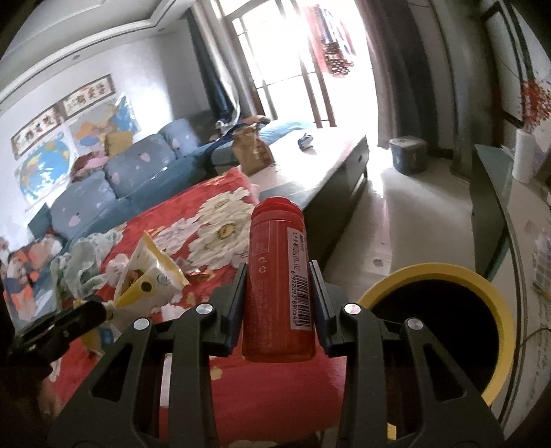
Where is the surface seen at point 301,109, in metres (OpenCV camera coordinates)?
(0.320, -1.351, 2.350)

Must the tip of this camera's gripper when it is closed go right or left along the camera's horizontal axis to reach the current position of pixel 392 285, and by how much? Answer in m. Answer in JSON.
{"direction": "right", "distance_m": 0.173}

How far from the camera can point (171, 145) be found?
99.15 inches

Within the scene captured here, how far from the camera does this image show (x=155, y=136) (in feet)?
7.935

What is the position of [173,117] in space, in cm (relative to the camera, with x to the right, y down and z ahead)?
(-157.3, -156.1, 272.9)

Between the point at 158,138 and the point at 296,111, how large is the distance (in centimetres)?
187.6

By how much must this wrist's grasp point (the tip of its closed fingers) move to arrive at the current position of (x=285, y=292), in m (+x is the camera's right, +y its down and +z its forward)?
(0.003, -0.003, -0.035)

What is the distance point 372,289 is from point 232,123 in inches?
104.33

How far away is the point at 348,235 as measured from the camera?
1.122m

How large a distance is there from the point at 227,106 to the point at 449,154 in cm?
254.3

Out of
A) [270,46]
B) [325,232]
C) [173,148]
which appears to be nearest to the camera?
[325,232]

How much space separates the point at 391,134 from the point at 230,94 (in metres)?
1.947

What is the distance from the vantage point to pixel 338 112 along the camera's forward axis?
2.243 metres

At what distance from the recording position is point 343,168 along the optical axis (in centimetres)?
97.0

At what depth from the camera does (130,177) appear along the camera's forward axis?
211.3 cm

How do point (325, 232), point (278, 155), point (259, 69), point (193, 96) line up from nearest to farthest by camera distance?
point (325, 232) < point (278, 155) < point (259, 69) < point (193, 96)

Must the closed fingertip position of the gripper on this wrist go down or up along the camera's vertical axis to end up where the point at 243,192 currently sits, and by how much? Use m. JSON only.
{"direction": "up", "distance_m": 0.103}

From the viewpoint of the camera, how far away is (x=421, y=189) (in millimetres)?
1223

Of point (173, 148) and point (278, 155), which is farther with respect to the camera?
point (173, 148)

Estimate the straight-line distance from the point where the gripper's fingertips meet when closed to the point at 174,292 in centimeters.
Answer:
7.7

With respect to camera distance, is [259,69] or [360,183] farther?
[259,69]

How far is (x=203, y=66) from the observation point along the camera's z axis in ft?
7.146

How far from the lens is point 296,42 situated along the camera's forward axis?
1.720m

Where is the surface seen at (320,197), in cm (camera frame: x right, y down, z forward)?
(16.7, -8.0, 78.8)

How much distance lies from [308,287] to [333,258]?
0.977 m

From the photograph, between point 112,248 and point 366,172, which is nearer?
point 112,248

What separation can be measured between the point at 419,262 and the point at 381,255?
20.1 centimetres
